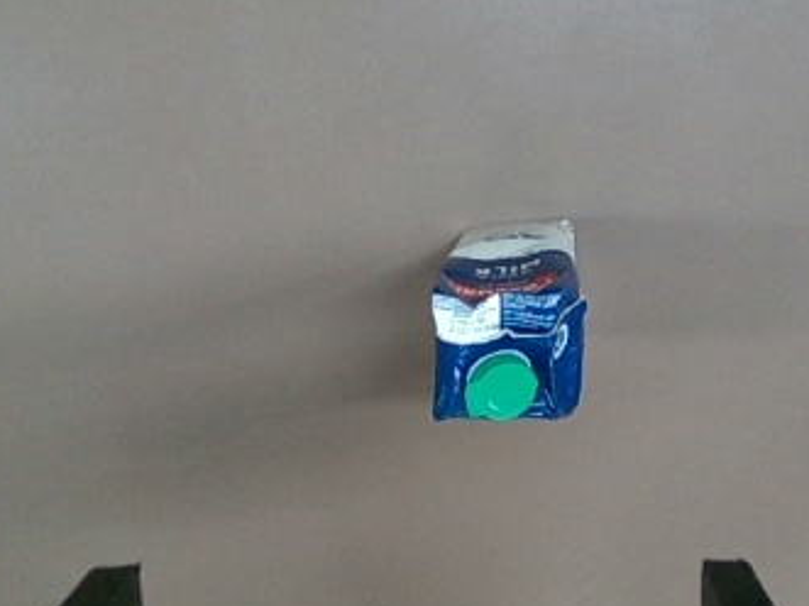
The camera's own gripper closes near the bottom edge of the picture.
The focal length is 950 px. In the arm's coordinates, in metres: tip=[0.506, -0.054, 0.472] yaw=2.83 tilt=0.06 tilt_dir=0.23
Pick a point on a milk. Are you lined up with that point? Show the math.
Milk: at (509, 328)
Spot straight below the gripper: (498, 218)
Offset right in the image ≈ 0.010 m
Offset up in the image ≈ -0.026 m
Image right, in the arm's axes = (cos(yaw), sin(yaw)) = (cos(2.83), sin(2.83)) = (-0.952, 0.307)
Image up, in the arm's axes = (-sin(yaw), cos(yaw)) = (-0.307, -0.952)
Move = offset right × image right + offset up × image up = 0.010 × (-0.952, 0.307) + (-0.026) × (-0.307, -0.952) = (-0.002, 0.028) m
Goal = tip + move = (0.506, -0.054) + (-0.002, 0.028) = (0.504, -0.026) m
Length of the move = √((-0.002)² + 0.028²) = 0.028 m
Lined up (within 0.02 m)? 0.028 ≥ 0.02, so no
